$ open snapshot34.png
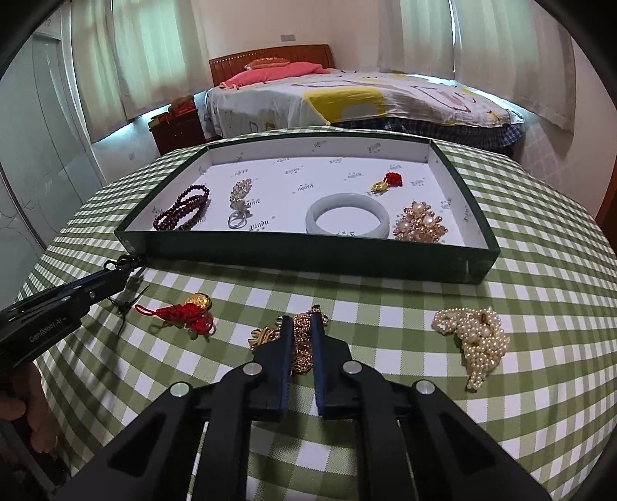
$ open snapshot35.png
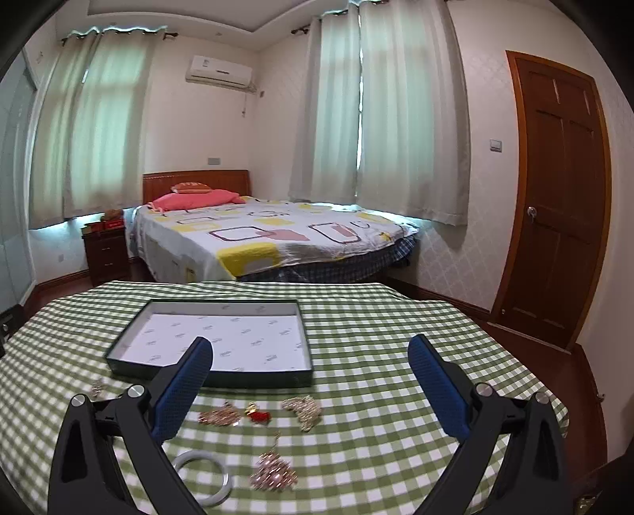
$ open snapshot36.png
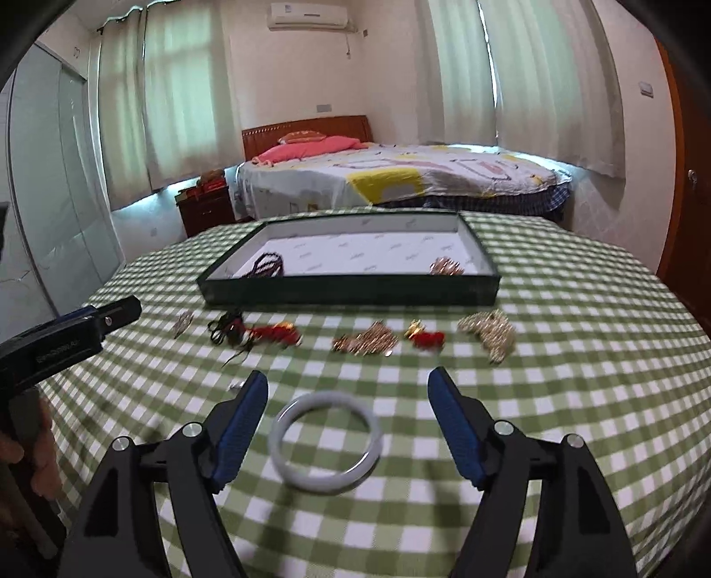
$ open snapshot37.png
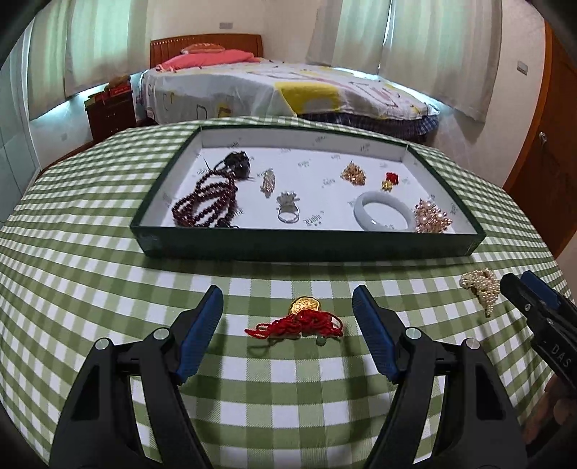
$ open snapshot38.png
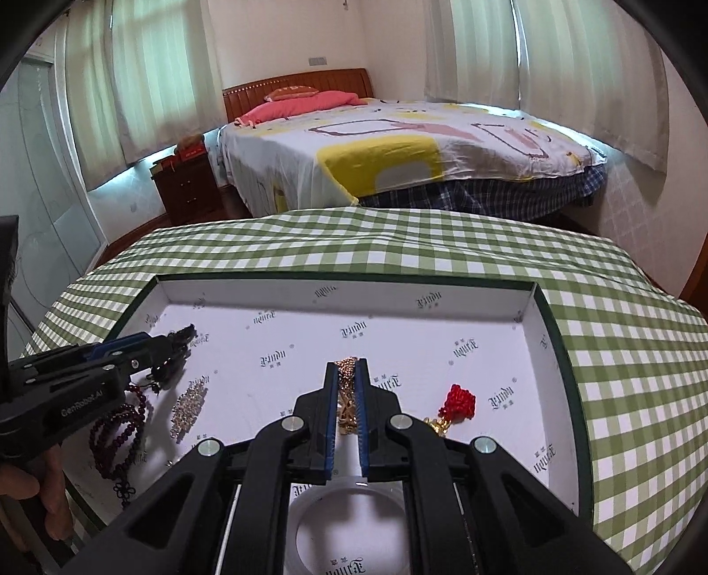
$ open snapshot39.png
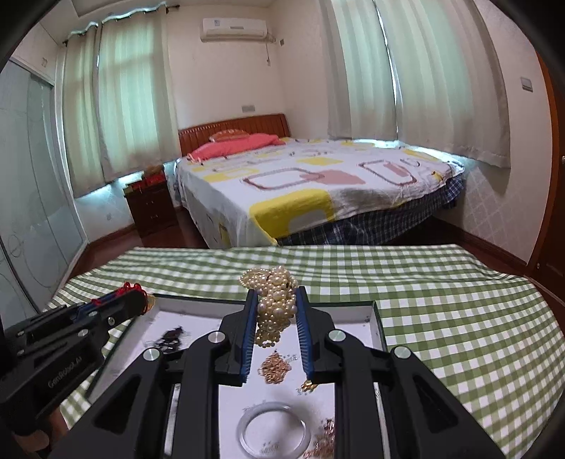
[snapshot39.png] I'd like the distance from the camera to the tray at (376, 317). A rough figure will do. 221 mm.
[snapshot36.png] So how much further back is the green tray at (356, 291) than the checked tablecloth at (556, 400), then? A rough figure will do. That's about 116 mm.
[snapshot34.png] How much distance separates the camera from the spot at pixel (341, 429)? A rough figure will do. The camera is 94 mm from the spot at pixel (341, 429).
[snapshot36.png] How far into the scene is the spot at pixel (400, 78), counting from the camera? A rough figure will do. That's 1855 mm.
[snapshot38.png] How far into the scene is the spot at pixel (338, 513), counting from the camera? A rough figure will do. 103 mm or so.
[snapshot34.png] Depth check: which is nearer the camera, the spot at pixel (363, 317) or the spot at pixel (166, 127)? The spot at pixel (363, 317) is nearer.
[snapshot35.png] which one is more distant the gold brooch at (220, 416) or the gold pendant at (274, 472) The gold brooch sits farther back.
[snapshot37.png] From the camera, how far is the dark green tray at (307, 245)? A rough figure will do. About 153 mm from the camera.
